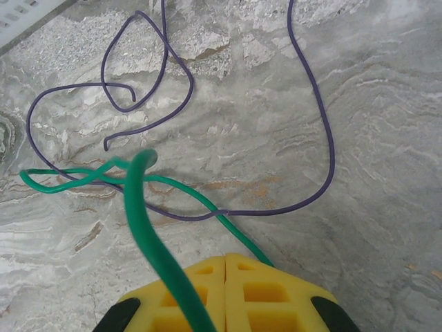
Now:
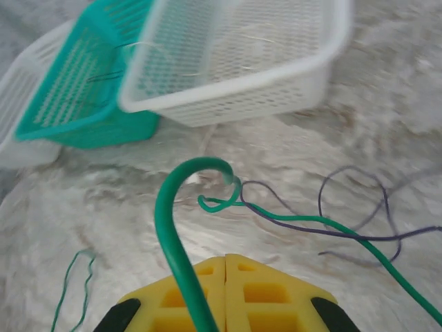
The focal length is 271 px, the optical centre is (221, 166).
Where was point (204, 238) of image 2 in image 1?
[1, 241]
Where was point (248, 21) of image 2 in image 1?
out of view
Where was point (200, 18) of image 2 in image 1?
out of view
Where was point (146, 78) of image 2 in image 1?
out of view
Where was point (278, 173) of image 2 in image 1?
[77, 96]
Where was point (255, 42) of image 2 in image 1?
out of view
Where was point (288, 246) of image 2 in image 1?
[109, 202]
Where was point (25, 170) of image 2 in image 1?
out of view
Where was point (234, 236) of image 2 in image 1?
[38, 220]
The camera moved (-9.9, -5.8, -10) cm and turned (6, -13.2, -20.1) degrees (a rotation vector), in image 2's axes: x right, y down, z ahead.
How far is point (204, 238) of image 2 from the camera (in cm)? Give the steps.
Same point in image 1: (1, 241)
Lens distortion: small
With the camera's turn undone = (1, 241) rotated by (-6, 13.2, 20.1) degrees = (71, 198)
Disparity in x = 71 − 204 = -133 px
Pixels from centre = 71 − 221 = -150 px
Depth = (focal length × move right − pixels from centre × move ahead) / disparity = (271 × (-9.9) − (-150) × (-10)) / (-133) = (-2682.9 − 1500) / (-133) = -4182.9 / (-133) = 31.5 cm
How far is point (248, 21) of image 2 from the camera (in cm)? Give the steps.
Same point in image 1: out of view, so can't triangulate
Depth ≈ 44.4 cm
